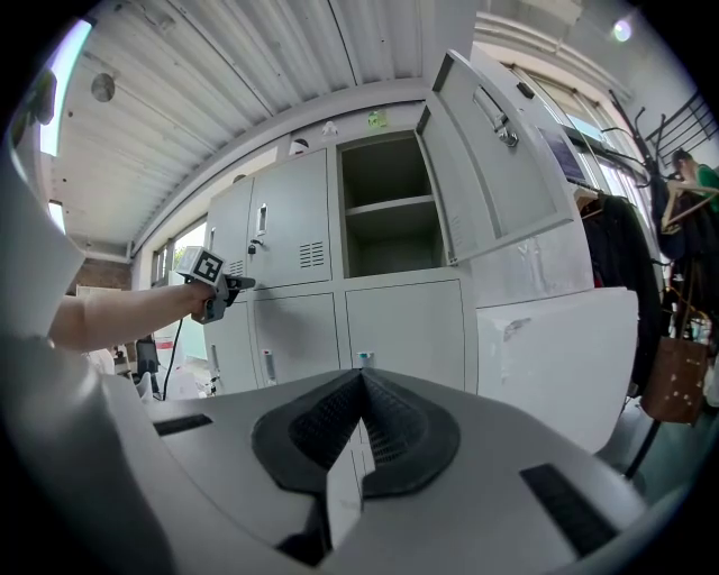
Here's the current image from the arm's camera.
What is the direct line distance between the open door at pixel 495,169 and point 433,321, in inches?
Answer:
Best guess: 12.1 in.
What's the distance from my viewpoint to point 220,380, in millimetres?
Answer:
Roughly 483 mm.
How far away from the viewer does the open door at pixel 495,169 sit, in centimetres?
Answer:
18.5 cm or so.
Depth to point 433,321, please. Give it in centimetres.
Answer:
Estimated at 34.8 cm.
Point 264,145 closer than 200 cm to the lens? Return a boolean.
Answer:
true
